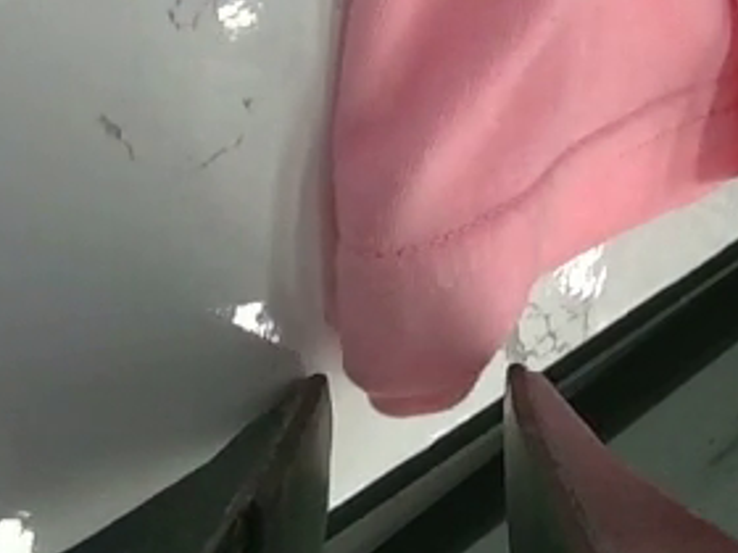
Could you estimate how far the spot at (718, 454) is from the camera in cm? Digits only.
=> 30.0
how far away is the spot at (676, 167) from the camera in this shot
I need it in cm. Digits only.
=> 18.8
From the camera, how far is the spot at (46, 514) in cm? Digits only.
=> 12.5
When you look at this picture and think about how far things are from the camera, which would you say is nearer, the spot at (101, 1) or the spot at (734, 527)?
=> spot at (101, 1)
